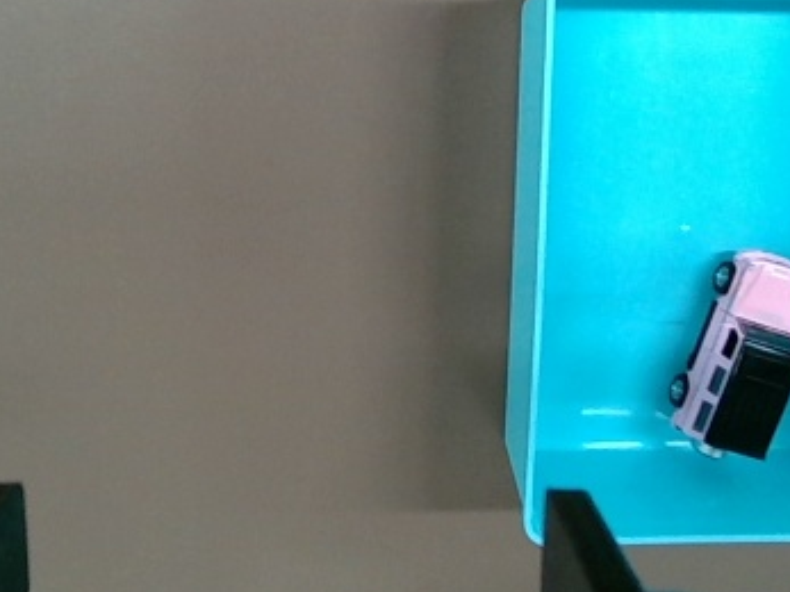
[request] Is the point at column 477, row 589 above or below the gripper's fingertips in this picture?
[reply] below
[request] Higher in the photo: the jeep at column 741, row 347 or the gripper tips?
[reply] the jeep at column 741, row 347
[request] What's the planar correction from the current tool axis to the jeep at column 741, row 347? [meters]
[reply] right by 0.250m; down by 0.079m
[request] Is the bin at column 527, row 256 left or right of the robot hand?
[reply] right
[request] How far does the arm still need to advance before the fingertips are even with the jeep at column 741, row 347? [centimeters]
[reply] ~35.8cm
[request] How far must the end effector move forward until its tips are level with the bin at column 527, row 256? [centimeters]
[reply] ~33.8cm
